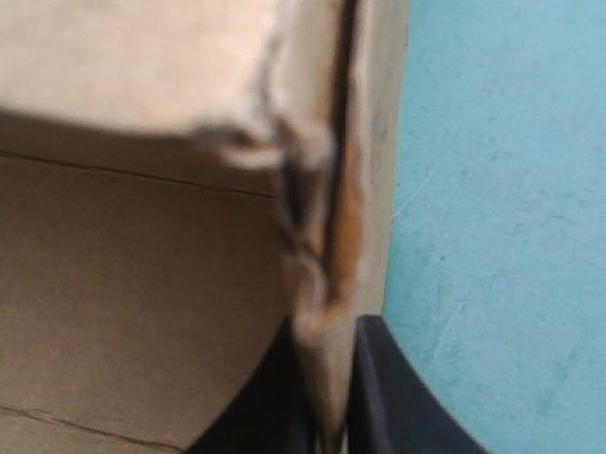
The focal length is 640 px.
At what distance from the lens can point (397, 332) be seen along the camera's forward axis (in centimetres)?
23.8

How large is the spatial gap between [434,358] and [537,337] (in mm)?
38

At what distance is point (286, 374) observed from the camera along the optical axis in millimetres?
96

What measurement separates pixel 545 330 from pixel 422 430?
0.17 metres

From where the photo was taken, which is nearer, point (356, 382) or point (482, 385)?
point (356, 382)

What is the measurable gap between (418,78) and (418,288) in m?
0.09

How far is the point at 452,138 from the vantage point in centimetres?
25.9

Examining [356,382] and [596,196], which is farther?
[596,196]

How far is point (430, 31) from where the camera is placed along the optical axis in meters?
0.28

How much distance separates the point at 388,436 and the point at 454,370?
0.520 ft

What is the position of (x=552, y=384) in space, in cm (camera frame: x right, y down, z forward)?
(8.7, 5.5, 22.5)

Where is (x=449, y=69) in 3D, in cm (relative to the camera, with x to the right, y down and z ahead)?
(6.3, -6.7, 26.9)

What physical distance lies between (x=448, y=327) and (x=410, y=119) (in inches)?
3.40

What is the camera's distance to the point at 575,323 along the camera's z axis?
0.757 feet

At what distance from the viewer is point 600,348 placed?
227 millimetres

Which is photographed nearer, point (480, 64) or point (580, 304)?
point (580, 304)

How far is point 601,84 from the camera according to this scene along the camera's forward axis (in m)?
0.26

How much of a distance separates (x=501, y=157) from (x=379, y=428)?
0.631ft

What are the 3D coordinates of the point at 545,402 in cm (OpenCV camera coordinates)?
(8.4, 6.1, 22.4)

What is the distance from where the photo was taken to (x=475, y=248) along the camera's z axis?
0.24 metres

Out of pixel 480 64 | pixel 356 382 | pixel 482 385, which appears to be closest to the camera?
pixel 356 382

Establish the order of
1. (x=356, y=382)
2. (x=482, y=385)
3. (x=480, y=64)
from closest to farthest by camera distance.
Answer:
(x=356, y=382) < (x=482, y=385) < (x=480, y=64)

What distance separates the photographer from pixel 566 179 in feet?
0.81
